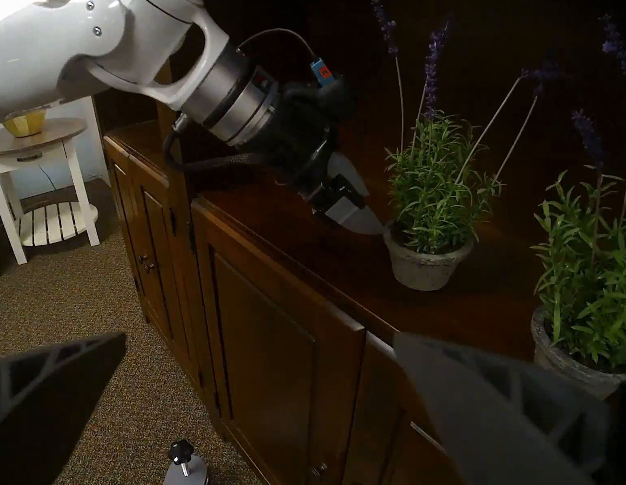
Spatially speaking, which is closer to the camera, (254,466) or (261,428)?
(261,428)

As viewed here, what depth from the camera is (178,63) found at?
574 millimetres

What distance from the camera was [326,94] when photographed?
1.141 feet

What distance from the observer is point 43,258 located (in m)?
1.822

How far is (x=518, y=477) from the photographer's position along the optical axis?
0.070 m

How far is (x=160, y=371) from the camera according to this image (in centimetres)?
126.6

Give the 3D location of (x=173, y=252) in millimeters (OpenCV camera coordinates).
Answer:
(-310, 23, 854)

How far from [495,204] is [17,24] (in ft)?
2.002

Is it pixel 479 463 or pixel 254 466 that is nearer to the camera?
pixel 479 463

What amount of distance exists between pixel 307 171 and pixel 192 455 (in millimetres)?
880

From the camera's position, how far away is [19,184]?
7.749ft

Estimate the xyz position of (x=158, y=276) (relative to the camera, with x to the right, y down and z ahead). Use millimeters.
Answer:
(-422, 95, 1042)

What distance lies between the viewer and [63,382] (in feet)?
0.241

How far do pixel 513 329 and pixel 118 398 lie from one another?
1.183 meters

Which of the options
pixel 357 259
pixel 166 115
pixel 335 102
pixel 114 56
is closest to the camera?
pixel 114 56

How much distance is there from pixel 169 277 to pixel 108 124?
21.14 inches

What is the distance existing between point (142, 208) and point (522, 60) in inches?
33.53

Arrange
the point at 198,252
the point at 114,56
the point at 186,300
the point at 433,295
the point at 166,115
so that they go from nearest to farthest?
the point at 114,56 → the point at 433,295 → the point at 166,115 → the point at 198,252 → the point at 186,300

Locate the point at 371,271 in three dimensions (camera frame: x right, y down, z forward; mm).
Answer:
(73, 37, 497)

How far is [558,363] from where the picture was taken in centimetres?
30.4

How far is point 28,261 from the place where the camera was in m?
1.795

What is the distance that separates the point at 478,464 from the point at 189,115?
333mm

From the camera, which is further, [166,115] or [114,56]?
[166,115]
